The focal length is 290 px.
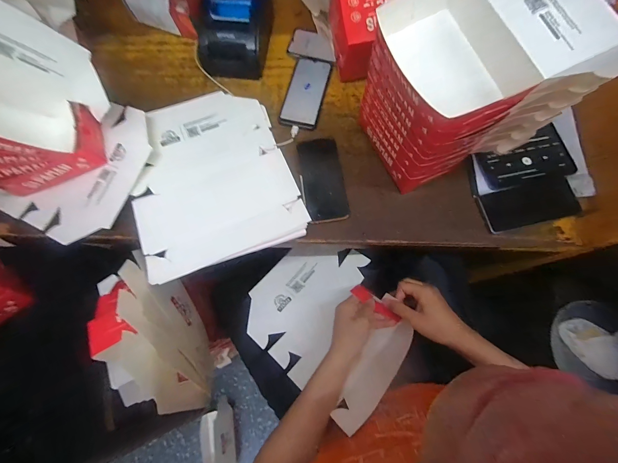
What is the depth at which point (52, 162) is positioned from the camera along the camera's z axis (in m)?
0.502

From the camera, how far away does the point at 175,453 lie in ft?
3.737

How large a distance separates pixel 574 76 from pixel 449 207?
27.6 centimetres

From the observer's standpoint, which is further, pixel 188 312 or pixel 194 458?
pixel 194 458

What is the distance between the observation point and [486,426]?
0.426 m

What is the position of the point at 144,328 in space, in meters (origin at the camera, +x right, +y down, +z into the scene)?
(-0.244, 0.144, 0.430)

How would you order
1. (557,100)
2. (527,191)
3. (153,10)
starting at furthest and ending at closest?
(153,10) → (527,191) → (557,100)

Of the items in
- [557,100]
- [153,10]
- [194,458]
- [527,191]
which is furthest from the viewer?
[194,458]

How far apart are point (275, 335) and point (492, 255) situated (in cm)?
48.6

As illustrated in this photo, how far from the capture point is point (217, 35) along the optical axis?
23.05 inches

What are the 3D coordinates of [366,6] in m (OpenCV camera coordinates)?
(0.101, -0.398, 0.511)

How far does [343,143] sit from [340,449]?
525mm

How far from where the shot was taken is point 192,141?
0.583 metres

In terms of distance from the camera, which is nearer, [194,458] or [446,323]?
[446,323]

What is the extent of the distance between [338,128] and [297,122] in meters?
0.085

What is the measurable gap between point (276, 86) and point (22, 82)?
434mm

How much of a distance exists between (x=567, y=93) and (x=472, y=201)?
0.236m

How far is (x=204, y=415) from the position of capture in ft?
3.744

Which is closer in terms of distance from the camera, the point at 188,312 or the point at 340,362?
the point at 340,362

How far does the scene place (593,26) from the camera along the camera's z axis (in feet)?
1.075

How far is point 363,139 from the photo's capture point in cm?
57.5

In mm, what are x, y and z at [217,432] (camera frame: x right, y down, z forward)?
(-327, 719, 1036)

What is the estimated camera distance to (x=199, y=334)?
0.563m
